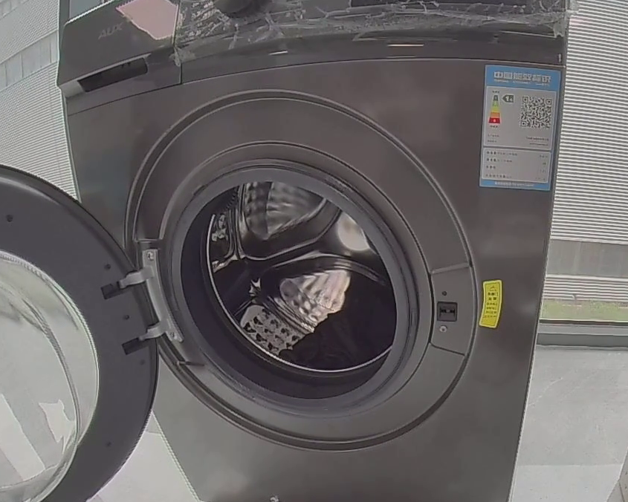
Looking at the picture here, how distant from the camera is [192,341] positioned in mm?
544

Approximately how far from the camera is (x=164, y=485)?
0.775 metres

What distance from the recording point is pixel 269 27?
356 mm

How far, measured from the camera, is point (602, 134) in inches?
34.07

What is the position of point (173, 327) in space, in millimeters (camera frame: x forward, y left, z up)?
(548, 198, -100)

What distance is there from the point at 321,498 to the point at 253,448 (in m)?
0.139

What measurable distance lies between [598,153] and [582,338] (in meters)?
0.586

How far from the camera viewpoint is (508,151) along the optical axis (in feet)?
1.029

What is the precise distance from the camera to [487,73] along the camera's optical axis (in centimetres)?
30.1

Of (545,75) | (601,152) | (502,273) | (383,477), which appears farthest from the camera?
(601,152)

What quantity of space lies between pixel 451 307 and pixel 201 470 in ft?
1.827

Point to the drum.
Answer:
(287, 287)

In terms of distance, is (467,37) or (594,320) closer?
(467,37)

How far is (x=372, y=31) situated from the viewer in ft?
1.065

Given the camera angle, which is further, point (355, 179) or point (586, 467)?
point (586, 467)

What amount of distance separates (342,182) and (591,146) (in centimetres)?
90.6

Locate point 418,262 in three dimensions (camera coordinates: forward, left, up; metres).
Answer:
(0.388, -0.104, -0.011)

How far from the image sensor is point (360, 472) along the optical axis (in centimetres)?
51.0
